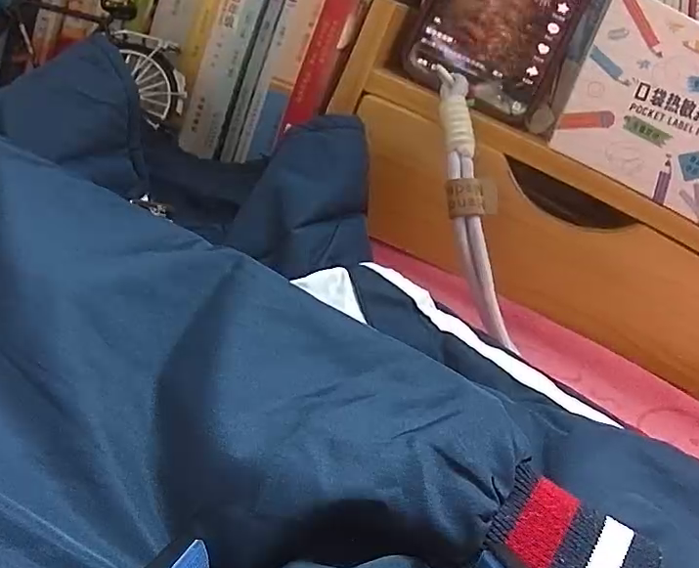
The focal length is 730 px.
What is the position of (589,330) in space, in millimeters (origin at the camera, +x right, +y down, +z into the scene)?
(123, 22, 361)

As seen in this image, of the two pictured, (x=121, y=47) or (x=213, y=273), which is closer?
(x=213, y=273)

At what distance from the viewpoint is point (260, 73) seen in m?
0.401

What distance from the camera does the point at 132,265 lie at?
0.684ft

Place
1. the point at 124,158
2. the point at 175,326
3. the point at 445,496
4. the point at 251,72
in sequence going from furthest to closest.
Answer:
the point at 251,72 → the point at 124,158 → the point at 175,326 → the point at 445,496

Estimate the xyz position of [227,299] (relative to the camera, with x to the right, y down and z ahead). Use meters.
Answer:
(-0.035, 0.004, 0.209)

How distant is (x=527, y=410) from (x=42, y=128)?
211 millimetres

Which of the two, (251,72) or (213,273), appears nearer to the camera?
(213,273)

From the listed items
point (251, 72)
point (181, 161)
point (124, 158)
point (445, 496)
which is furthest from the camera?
point (251, 72)

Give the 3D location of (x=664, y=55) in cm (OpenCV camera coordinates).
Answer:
(15.1, -11.6, 32.2)

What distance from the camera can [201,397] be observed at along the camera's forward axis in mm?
180

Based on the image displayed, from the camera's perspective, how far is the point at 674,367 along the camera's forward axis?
35.6cm

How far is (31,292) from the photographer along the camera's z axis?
7.61 inches

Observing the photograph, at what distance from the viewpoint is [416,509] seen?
157 mm

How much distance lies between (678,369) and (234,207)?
0.239 meters

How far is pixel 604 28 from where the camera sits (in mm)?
325

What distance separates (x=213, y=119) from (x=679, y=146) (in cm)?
25.5

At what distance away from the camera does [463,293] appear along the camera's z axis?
1.141 ft

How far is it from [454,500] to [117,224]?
0.135 metres

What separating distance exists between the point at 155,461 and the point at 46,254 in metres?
0.077

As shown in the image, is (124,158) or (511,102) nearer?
(124,158)

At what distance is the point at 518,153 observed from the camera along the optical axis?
350 millimetres

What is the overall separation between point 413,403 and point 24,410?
0.319 ft
